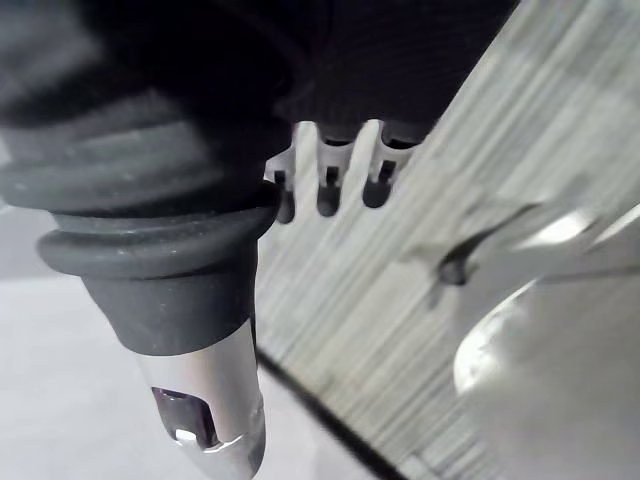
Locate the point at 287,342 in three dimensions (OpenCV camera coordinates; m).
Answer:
(-0.056, 0.205, 0.678)

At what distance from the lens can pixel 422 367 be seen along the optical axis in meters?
0.570

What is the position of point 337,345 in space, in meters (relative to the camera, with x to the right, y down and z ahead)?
(0.054, 0.199, 0.638)

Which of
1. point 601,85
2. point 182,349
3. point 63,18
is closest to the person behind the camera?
point 63,18

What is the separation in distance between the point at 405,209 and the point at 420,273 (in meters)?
0.125

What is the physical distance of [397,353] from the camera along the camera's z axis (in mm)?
588

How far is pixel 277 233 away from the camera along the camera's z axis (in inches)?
26.82

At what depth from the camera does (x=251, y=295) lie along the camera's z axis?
0.069 meters

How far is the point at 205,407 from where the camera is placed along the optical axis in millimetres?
70

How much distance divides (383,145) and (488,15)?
0.241 feet

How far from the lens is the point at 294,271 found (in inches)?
26.40

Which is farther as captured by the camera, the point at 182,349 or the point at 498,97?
the point at 498,97

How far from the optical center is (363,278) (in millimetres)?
610

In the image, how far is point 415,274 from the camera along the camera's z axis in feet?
1.863

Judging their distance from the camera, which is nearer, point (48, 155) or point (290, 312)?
point (48, 155)

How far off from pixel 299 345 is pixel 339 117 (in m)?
0.635

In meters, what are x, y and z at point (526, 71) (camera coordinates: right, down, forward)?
(0.352, -0.298, 0.485)

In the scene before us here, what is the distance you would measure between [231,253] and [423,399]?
24.85 inches

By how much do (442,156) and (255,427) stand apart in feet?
1.848

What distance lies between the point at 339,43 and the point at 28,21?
0.047 metres

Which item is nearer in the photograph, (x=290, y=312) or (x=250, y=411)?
(x=250, y=411)

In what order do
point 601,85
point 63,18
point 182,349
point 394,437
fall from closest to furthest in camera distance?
point 63,18, point 182,349, point 601,85, point 394,437

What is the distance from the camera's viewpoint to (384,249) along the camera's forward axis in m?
0.590
